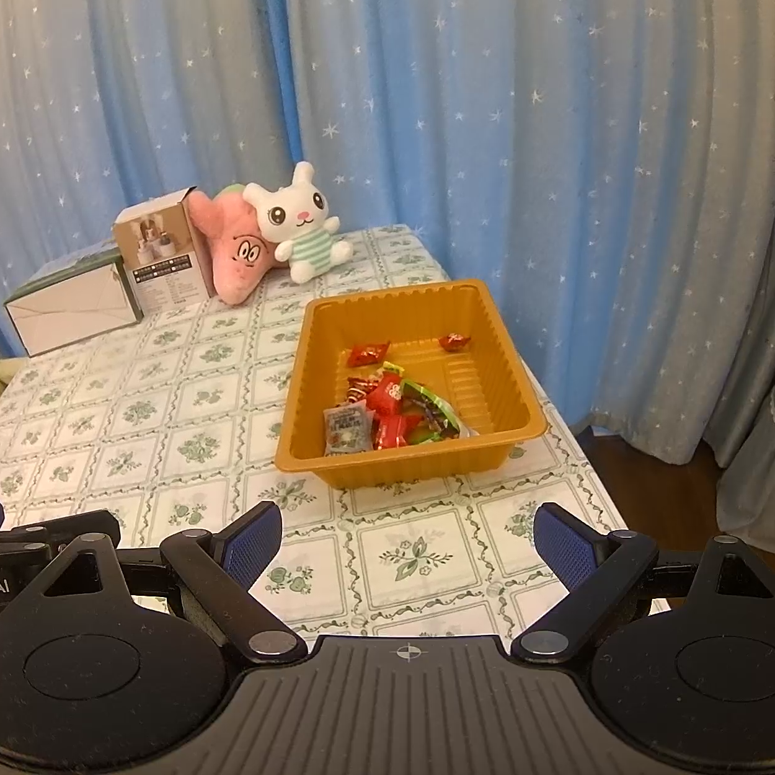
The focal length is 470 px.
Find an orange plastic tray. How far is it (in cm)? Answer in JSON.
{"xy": [509, 366], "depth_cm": 41.1}
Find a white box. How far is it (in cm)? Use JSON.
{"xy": [75, 307], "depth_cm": 65.3}
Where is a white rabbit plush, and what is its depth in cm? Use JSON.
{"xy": [301, 227], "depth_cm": 67.7}
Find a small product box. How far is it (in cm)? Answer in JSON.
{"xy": [162, 258], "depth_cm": 67.0}
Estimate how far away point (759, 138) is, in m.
0.646
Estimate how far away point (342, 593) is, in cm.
32.7
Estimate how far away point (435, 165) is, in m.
0.868
